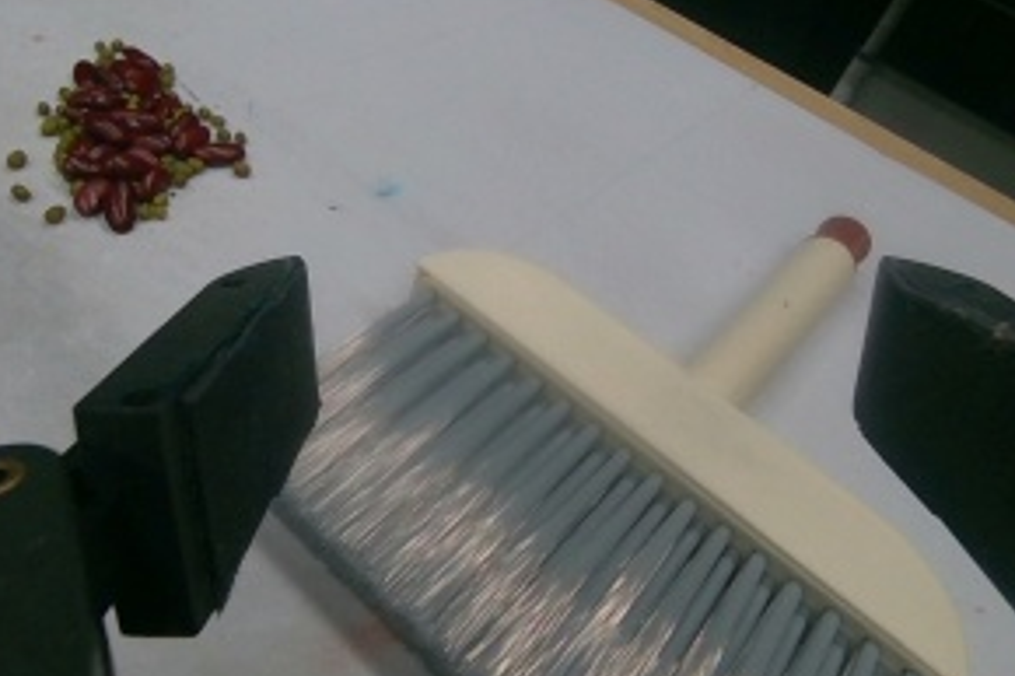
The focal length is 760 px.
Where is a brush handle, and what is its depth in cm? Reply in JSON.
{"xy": [747, 352], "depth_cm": 25.0}
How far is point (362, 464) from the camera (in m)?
0.17
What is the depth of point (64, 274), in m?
0.20
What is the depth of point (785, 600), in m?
0.17
